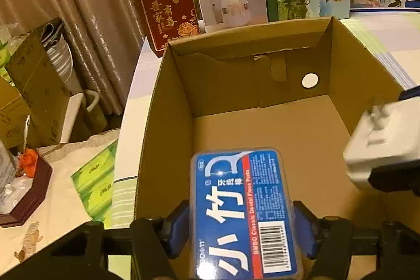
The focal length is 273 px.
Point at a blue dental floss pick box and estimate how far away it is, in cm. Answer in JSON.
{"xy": [244, 211], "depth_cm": 12.9}
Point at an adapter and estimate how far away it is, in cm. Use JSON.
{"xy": [392, 142], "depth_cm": 14.0}
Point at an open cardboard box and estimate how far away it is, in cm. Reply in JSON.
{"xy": [286, 135], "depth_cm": 35.4}
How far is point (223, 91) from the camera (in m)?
0.369
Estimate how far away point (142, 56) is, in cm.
55.9
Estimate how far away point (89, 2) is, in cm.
115.2
